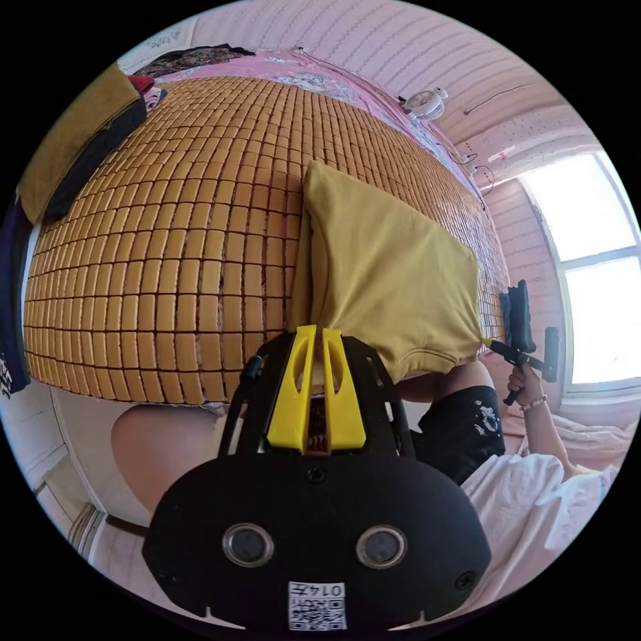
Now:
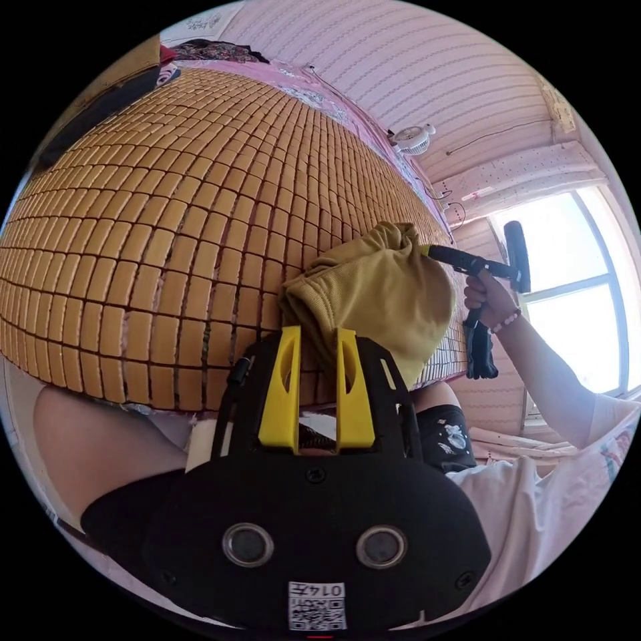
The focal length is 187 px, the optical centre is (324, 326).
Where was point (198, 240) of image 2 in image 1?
[241, 263]
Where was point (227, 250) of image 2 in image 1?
[268, 267]
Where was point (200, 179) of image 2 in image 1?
[227, 204]
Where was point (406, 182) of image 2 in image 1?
[427, 151]
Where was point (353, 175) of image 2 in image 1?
[372, 158]
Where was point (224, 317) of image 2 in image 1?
[275, 327]
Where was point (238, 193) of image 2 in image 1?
[266, 210]
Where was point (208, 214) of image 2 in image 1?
[244, 237]
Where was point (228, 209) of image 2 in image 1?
[260, 228]
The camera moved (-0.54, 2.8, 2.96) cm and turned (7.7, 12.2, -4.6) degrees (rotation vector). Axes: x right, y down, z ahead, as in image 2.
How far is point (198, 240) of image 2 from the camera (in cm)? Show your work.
Match in image 1: (241, 263)
Lens distortion: too large to triangulate
Estimated depth ~ 14.1 cm
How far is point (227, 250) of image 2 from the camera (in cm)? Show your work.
Match in image 1: (268, 267)
Lens distortion: too large to triangulate
Estimated depth ~ 16.0 cm
